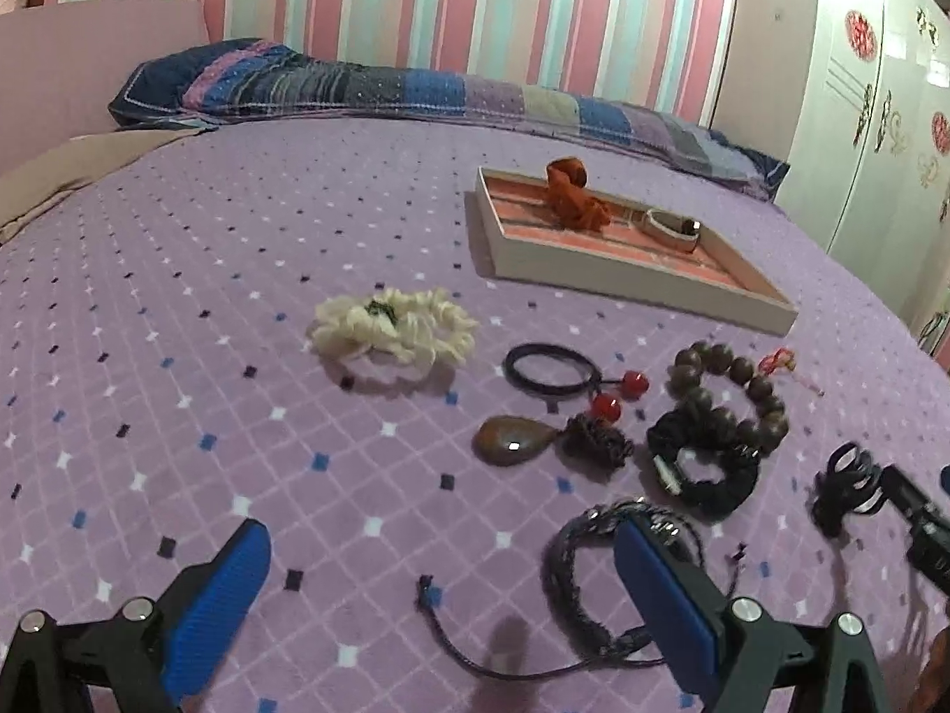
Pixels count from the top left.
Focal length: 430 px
Q1. Would the brown teardrop pendant have to move rightward in the image to sit directly above or below the black scrunchie at <677, 429>?
A1. yes

Q2. Does a rightward nudge carry the black scrunchie at <677, 429> toward the centre or away from the centre of the image?
A2. away from the centre

